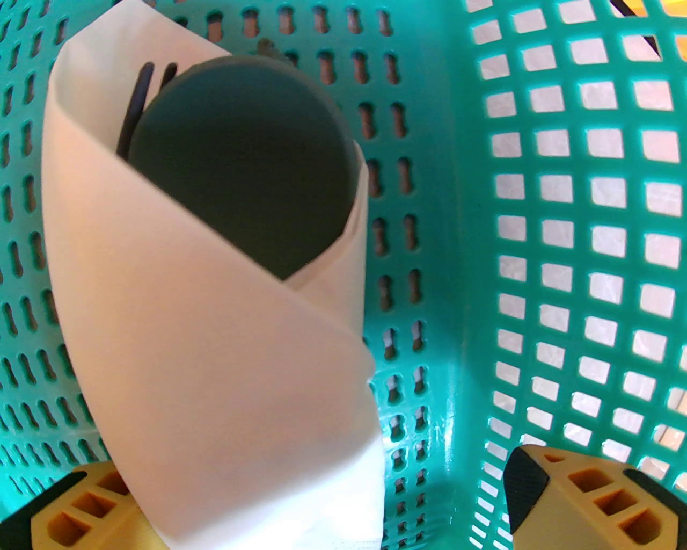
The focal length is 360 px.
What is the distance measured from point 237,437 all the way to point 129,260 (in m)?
0.04

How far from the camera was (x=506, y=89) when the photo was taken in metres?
0.10

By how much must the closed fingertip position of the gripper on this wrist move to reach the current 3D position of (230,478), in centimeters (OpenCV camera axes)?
(-1.7, -0.9, -3.2)

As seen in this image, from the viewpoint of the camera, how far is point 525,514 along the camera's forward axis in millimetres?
71

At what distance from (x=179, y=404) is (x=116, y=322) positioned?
17 millimetres

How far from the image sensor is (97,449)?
10.1cm

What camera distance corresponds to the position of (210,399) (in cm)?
5.6

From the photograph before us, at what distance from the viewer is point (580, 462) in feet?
0.23

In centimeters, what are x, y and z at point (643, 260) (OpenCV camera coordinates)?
(8.2, -0.7, 7.1)

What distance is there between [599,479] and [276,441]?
8.0 cm

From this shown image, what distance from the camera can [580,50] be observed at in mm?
104

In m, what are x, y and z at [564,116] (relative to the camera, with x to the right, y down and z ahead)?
(0.067, -0.052, 0.084)

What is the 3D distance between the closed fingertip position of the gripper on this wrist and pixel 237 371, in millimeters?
48

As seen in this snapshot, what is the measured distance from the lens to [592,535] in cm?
4.3

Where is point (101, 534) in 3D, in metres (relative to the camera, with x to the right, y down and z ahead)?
(-0.046, 0.047, 0.042)

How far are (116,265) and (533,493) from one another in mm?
104

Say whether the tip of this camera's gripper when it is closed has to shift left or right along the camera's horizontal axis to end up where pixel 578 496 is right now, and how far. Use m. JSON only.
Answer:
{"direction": "right", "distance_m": 0.058}

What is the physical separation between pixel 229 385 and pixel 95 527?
0.04 meters

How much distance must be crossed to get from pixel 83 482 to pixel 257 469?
0.148 ft

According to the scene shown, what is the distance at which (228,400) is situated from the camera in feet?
0.19

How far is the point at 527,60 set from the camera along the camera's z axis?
9.8 centimetres
